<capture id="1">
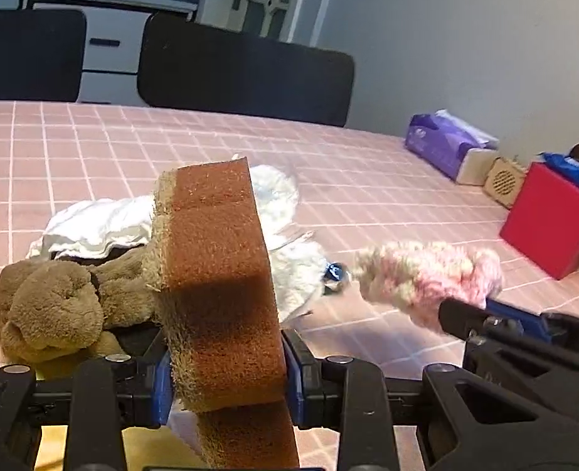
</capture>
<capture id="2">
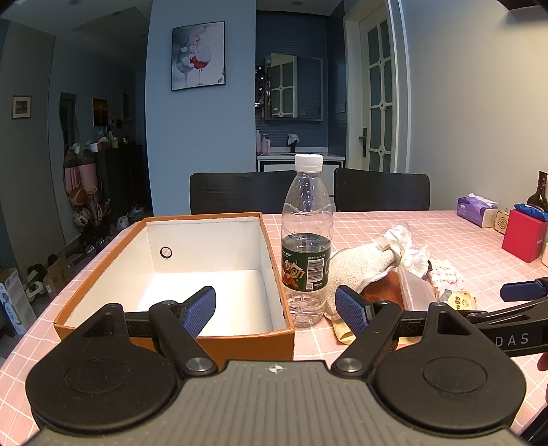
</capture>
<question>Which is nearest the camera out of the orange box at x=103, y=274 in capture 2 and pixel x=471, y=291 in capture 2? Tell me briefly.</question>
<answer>Going with the orange box at x=103, y=274 in capture 2.</answer>
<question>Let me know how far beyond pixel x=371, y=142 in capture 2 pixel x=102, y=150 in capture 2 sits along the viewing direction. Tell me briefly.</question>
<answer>Roughly 16.8 inches.</answer>
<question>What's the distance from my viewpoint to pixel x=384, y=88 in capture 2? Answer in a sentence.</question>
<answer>It's roughly 58.5 inches from the lens.</answer>
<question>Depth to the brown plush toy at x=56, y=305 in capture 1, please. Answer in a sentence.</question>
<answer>The camera is 7.5 inches from the brown plush toy at x=56, y=305 in capture 1.</answer>
